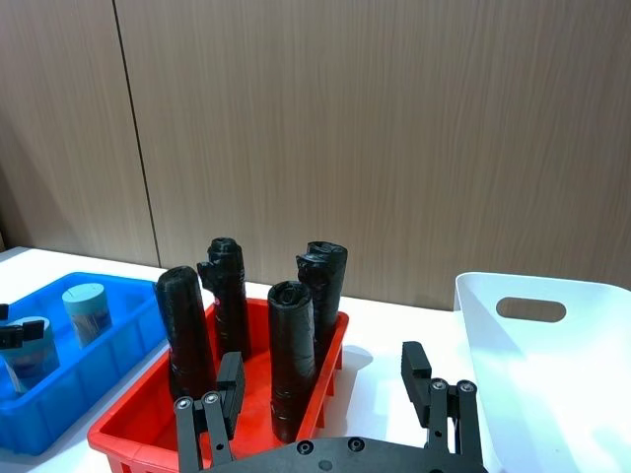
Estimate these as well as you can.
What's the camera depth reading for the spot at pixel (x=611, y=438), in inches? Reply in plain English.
In this image, the depth of the spot at pixel (x=611, y=438) is roughly 14.9 inches.
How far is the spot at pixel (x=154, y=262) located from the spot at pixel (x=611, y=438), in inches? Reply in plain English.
Between the spot at pixel (x=154, y=262) and the spot at pixel (x=611, y=438), the distance is 28.4 inches.
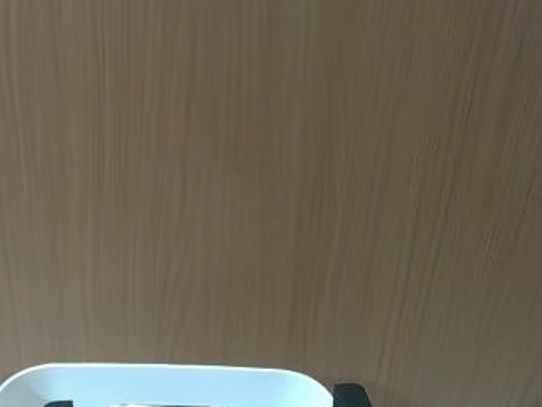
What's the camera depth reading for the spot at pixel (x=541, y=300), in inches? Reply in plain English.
In this image, the depth of the spot at pixel (x=541, y=300) is roughly 18.1 inches.
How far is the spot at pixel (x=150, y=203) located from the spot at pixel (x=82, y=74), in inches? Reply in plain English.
Between the spot at pixel (x=150, y=203) and the spot at pixel (x=82, y=74), the distance is 3.8 inches.
